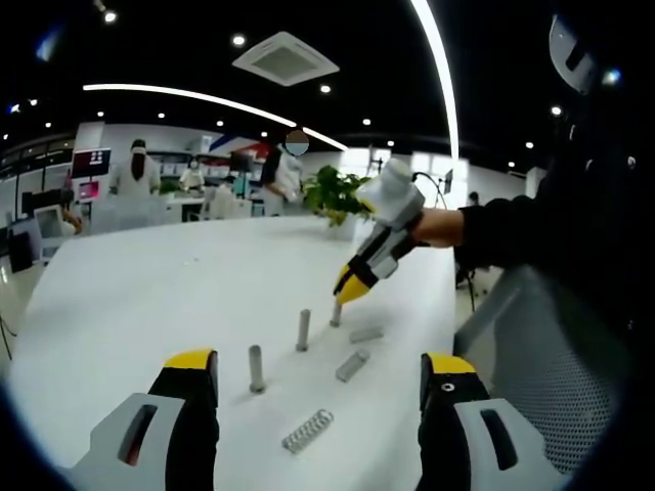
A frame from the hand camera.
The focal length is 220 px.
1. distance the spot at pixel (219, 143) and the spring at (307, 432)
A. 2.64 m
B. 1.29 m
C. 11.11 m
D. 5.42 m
D.
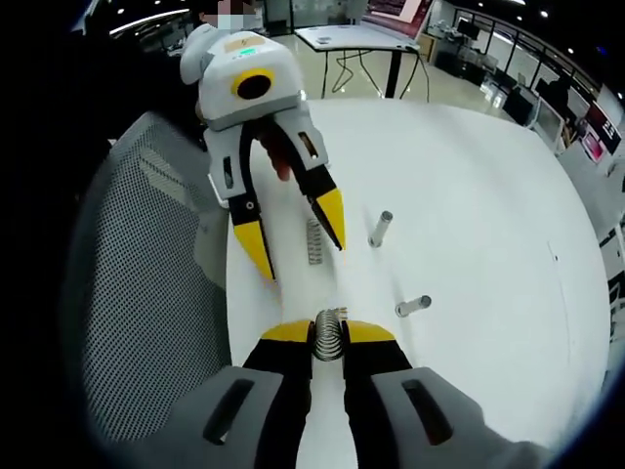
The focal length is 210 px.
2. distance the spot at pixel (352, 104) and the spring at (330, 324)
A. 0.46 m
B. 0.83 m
A.
